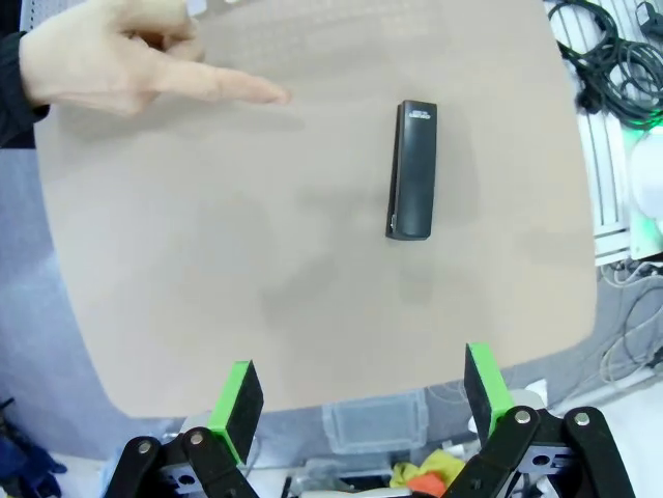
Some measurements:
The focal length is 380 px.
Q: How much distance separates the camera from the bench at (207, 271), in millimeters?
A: 361 millimeters
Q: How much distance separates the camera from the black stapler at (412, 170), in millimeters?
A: 286 millimeters
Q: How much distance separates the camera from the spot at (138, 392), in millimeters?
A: 399 millimeters
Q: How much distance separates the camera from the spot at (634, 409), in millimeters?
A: 1127 millimeters
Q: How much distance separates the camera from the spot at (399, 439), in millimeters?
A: 1394 millimeters
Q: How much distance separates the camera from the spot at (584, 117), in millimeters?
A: 416 millimeters
